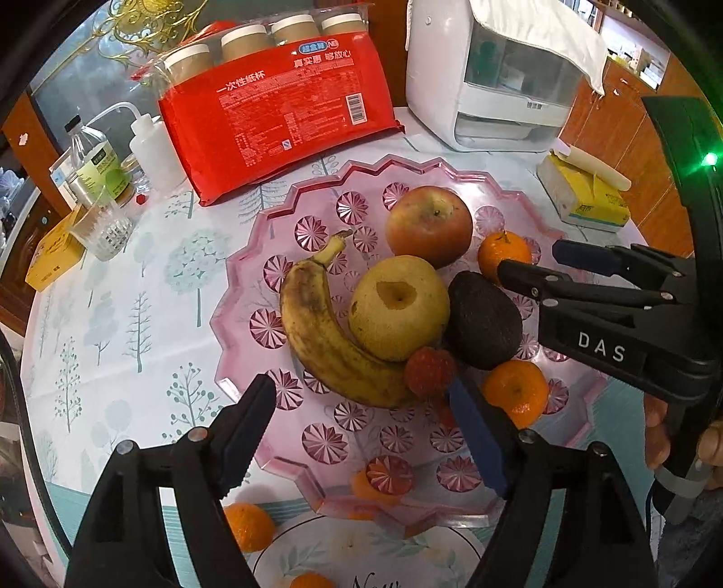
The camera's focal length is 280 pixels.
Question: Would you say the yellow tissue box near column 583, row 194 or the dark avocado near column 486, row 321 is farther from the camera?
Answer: yellow tissue box

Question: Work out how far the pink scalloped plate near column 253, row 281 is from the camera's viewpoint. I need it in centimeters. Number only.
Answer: 18.2

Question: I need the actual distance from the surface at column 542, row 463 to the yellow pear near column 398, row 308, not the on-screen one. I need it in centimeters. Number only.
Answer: 12.2

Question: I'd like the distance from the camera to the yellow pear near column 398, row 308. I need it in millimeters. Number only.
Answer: 168

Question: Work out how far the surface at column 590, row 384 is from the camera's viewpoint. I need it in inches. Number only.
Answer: 5.3

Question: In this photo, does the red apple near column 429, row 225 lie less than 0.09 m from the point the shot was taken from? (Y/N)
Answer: N

